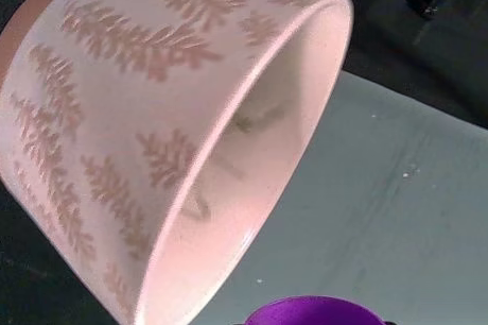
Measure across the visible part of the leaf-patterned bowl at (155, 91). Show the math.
True size ≈ 13.4 cm
Opposite edges: (0, 37), (281, 192)
Size in pixels = √((281 − 0)² + (192 − 37)²) = 321 px
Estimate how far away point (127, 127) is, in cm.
10.0
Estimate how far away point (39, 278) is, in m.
0.21
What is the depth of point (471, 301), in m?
0.74
